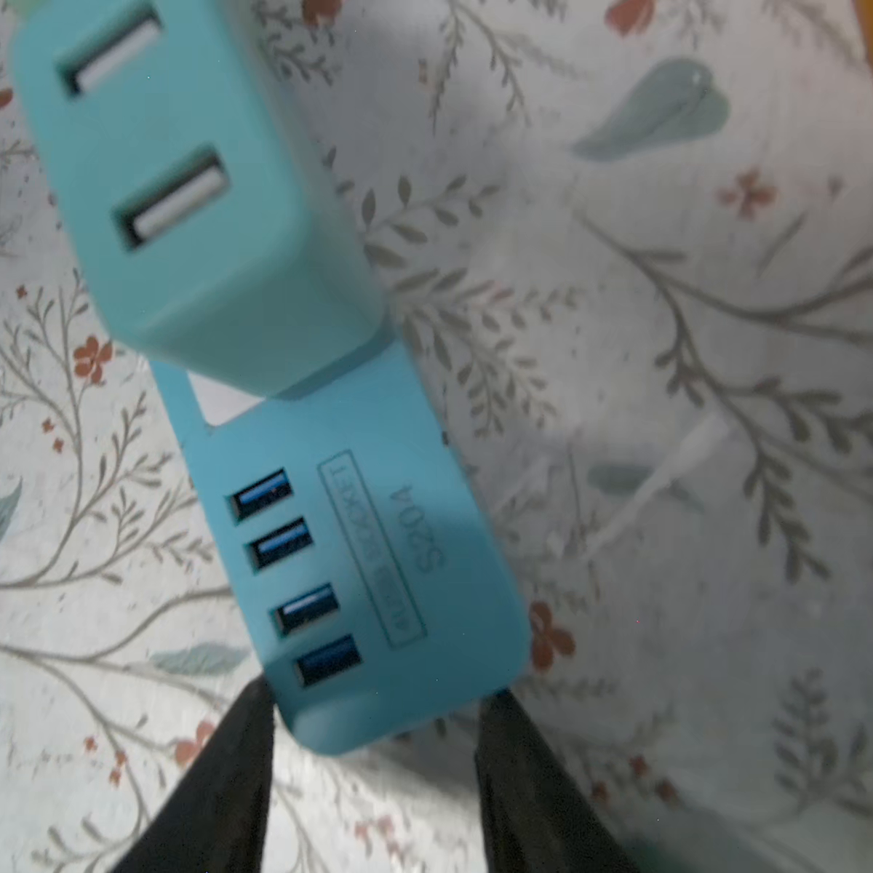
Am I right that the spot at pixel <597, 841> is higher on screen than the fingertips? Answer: no
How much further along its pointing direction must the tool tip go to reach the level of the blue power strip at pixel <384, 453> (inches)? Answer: 0.7 in
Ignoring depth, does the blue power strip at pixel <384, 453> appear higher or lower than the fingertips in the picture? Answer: higher
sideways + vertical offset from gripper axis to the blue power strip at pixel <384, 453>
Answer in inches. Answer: 0.1 in to the right / 1.7 in up
